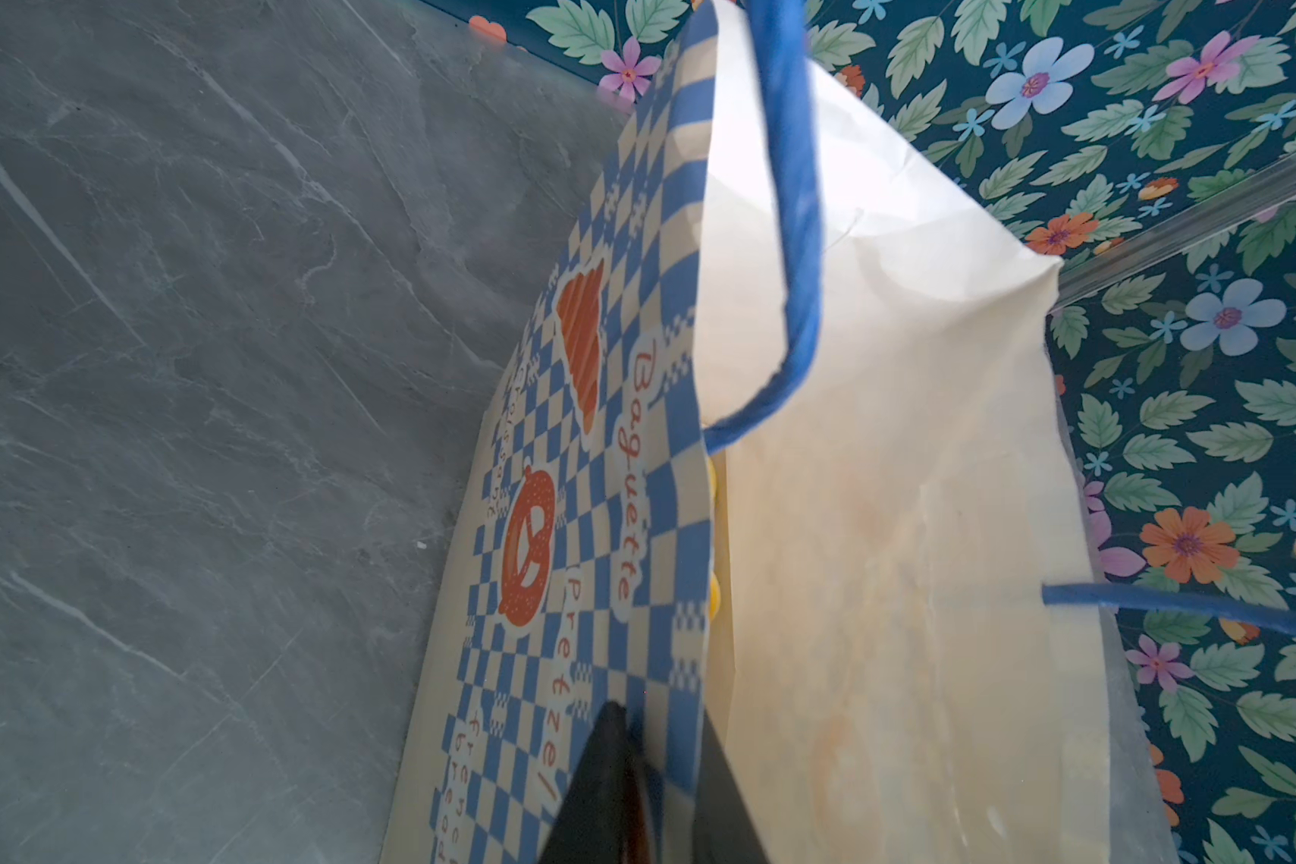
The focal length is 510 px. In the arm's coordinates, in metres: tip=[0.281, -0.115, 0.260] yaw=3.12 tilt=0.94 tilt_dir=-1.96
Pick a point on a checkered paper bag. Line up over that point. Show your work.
Checkered paper bag: pixel (591, 533)
Going straight down, the gripper lands at: (469, 684)
Error right in the image ≈ -0.010 m (as if seen from straight overhead; perspective puts the point's pixel right of the landing spot)
Error up in the image ≈ 0.036 m
Image right, in the arm's axes = (cos(yaw), sin(yaw)) = (cos(3.12), sin(3.12)) = (-1.000, 0.022)
Image up, in the arm's axes = (-sin(yaw), cos(yaw)) = (-0.022, -1.000)
Move = error right · image right + error up · image up = -0.010 · (-1.000, 0.022) + 0.036 · (-0.022, -1.000) = (0.009, -0.036) m
Target = tip + move = (0.281, -0.115) + (0.009, -0.036) = (0.290, -0.151) m
Distance to move = √(0.009² + (-0.036)²) = 0.037 m
Lined up before moving (within 0.02 m)? 0.037 ≥ 0.02, so no
